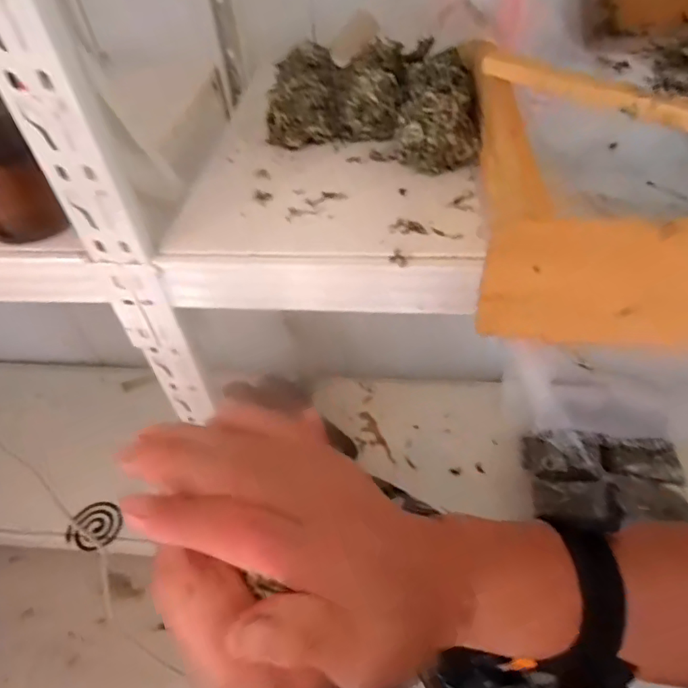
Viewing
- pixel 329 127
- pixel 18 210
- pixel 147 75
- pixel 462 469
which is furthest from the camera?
pixel 462 469

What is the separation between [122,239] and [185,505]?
250mm

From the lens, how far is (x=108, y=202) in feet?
1.143

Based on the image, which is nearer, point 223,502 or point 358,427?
point 223,502

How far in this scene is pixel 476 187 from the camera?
0.418 meters

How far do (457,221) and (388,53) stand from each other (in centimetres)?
21.1

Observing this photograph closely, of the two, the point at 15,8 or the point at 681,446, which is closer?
the point at 15,8

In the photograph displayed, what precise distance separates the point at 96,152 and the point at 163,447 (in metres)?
0.220

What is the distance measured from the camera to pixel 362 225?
15.51 inches

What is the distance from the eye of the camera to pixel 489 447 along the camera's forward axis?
96.0cm

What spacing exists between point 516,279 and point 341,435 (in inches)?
28.52

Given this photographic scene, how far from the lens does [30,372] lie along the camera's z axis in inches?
41.69

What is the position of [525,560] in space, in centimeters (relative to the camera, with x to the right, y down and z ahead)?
(8.3, 9.9, 23.1)

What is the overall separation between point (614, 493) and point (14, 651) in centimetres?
106.2

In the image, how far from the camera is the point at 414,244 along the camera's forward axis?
37.7 centimetres

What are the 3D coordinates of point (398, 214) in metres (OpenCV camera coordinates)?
(0.043, -0.104, 0.403)

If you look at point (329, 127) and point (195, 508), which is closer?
point (195, 508)

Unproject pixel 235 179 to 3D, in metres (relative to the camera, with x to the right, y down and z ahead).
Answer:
(-0.097, -0.146, 0.449)

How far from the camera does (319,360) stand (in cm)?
108.7

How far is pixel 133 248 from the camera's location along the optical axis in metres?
0.374

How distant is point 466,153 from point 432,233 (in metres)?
0.092

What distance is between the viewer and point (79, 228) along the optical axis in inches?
14.50

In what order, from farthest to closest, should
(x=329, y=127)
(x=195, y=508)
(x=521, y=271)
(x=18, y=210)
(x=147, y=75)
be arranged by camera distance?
(x=147, y=75)
(x=329, y=127)
(x=18, y=210)
(x=521, y=271)
(x=195, y=508)
